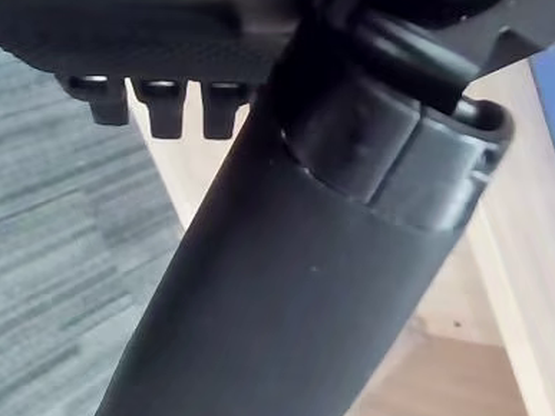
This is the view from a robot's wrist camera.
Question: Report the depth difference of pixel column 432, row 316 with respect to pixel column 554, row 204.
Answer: around 42.9 cm

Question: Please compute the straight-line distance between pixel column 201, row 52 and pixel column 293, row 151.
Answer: around 2.7 cm

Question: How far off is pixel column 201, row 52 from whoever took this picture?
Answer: around 7.0 cm

